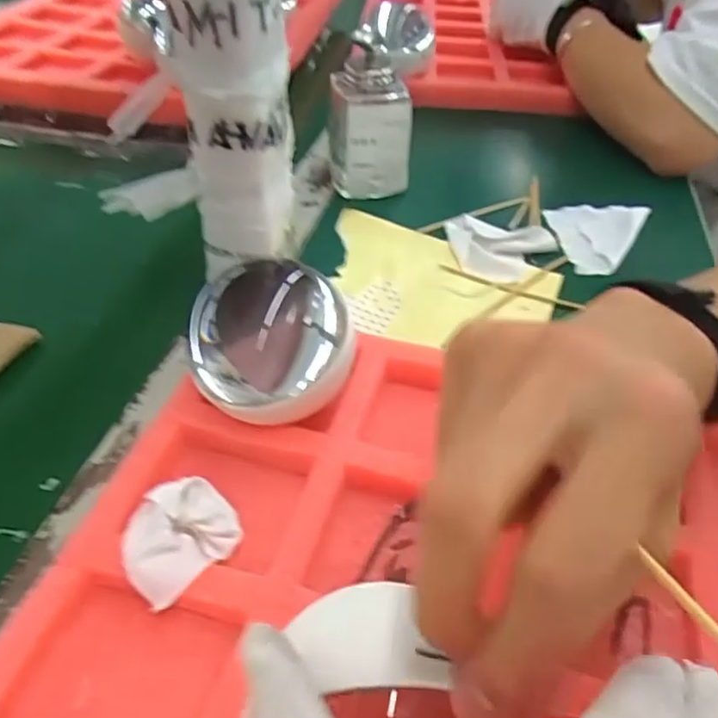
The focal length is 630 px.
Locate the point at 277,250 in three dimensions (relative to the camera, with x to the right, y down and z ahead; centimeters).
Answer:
(-5.0, -7.2, 39.9)

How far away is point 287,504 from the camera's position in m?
0.287

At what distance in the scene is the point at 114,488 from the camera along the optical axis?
0.279 metres

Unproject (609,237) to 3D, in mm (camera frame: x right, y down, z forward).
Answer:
(192, -94, 460)

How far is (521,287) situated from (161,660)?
293 millimetres

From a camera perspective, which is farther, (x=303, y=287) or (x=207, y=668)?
(x=303, y=287)

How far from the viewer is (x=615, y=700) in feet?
0.436

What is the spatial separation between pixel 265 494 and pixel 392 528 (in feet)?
0.189

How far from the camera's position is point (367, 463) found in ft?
0.939

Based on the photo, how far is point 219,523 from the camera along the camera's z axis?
272mm

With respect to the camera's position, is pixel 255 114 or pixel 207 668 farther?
pixel 255 114

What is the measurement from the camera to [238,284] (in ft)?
0.967

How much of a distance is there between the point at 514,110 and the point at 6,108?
49.7cm

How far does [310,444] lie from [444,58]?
563 millimetres

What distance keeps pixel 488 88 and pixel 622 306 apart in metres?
0.464

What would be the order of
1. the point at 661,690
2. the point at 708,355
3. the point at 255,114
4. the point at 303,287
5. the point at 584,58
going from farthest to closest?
the point at 584,58 → the point at 255,114 → the point at 303,287 → the point at 708,355 → the point at 661,690

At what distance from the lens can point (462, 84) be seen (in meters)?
0.630

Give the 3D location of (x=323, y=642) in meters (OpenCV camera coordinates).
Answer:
(-0.009, 0.076, 0.185)

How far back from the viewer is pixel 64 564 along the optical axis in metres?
0.257

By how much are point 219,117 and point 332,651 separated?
26.5 centimetres

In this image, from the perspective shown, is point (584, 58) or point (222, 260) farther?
point (584, 58)

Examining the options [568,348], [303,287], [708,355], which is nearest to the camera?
[568,348]

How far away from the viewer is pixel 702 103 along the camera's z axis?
488mm
